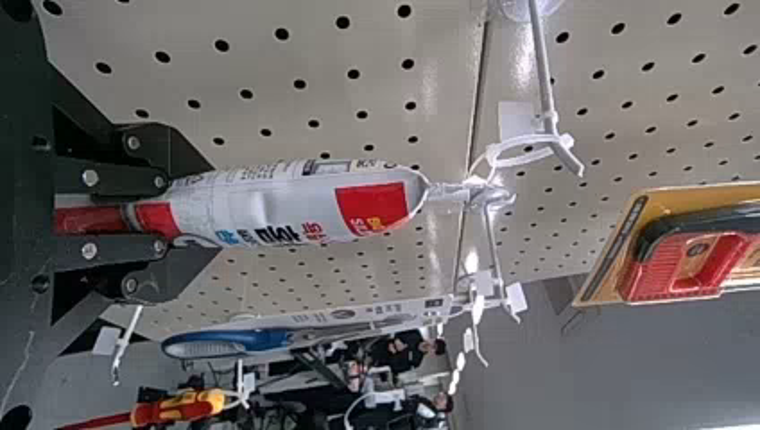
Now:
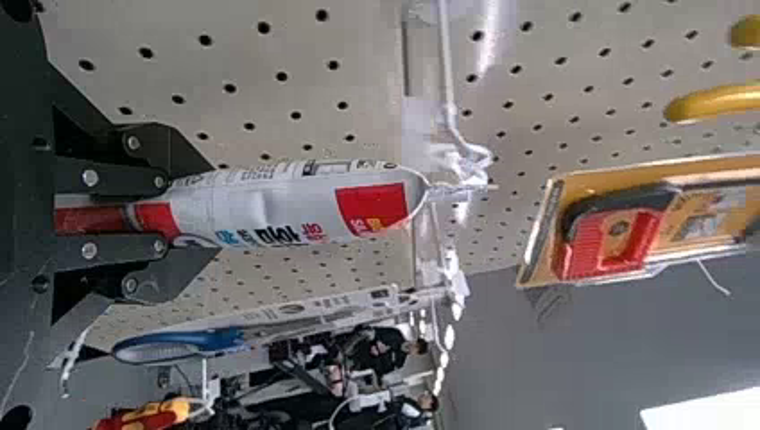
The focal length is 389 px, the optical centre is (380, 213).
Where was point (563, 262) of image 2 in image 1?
[631, 283]
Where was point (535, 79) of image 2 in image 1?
[617, 85]
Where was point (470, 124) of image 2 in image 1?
hidden
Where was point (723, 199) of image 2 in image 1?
out of view
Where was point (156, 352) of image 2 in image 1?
[204, 348]
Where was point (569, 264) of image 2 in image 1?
[637, 285]
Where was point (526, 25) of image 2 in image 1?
[617, 27]
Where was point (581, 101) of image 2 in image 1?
[662, 110]
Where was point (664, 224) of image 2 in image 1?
[751, 249]
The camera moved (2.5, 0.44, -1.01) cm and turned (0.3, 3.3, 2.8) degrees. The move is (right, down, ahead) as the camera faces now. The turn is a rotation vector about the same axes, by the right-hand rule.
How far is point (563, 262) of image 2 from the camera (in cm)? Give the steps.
Same point in image 1: (631, 283)
Lens distortion: small
Corrected for the turn = (631, 283) rotated by (-0.3, -3.3, -2.8) degrees = (604, 271)
Shift in x = 604 - 563 = 41 px
Pixels from centre = 604 - 380 = 224 px
Depth = (focal length × move right - pixels from centre × move ahead) / shift = (389 × 2.5 - 224 × (-1.01)) / 41 = (972.5 - (-226.24)) / 41 = 1198.74 / 41 = 29.2 cm
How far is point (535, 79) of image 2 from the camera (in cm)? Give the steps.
Same point in image 1: (617, 85)
Lens distortion: small
Corrected for the turn = (617, 85) rotated by (-0.3, -3.3, -2.8) degrees = (581, 81)
Shift in x = 581 - 535 = 46 px
Pixels from centre = 581 - 380 = 201 px
Depth = (focal length × move right - pixels from centre × move ahead) / shift = (389 × 2.5 - 201 × (-1.01)) / 46 = (972.5 - (-203.01)) / 46 = 1175.51 / 46 = 25.6 cm
